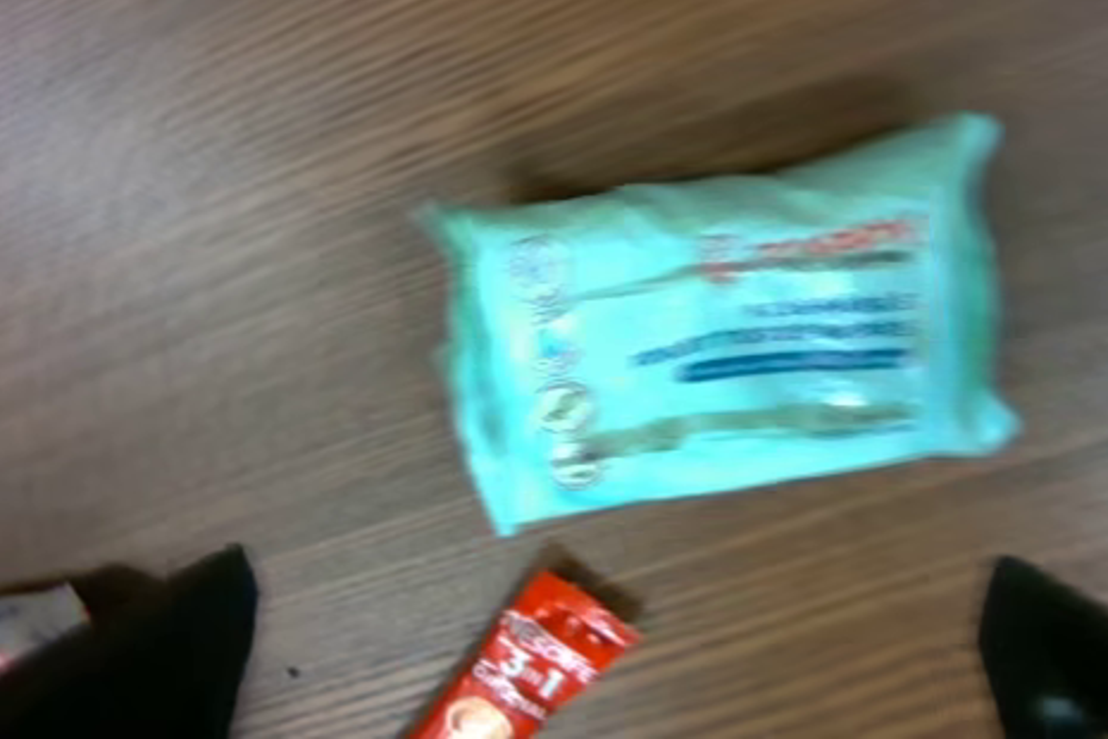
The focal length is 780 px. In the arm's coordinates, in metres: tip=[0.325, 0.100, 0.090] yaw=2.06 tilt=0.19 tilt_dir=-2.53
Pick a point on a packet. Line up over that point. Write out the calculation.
Packet: at (723, 332)
Where the gripper would land: (626, 388)
Error right in the image ≈ 0.020 m
Error up in the image ≈ 0.013 m
Image right, in the arm's axes = (cos(yaw), sin(yaw)) = (cos(2.06), sin(2.06)) = (-0.470, 0.883)
Image up, in the arm's axes = (-sin(yaw), cos(yaw)) = (-0.883, -0.470)
Move = error right * image right + error up * image up = 0.020 * (-0.470, 0.883) + 0.013 * (-0.883, -0.470) = (-0.021, 0.012) m
Target = tip + move = (0.325, 0.100) + (-0.021, 0.012) = (0.304, 0.112) m
Length of the move = sqrt((-0.021)^2 + 0.012^2) = 0.024 m
Already lined up (within 0.02 m)? 0.024 >= 0.02, so no
